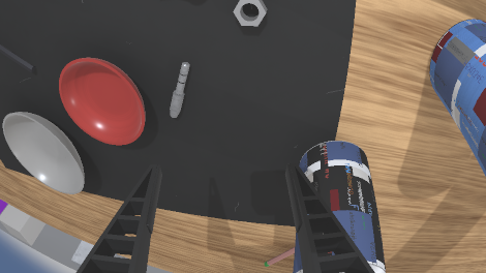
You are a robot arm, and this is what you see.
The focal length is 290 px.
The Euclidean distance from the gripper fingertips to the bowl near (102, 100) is 173 mm.
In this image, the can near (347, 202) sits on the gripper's right.
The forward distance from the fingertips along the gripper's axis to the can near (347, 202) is 6 mm.
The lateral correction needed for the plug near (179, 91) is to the left.
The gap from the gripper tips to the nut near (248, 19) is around 104 mm.
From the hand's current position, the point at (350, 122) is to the right.
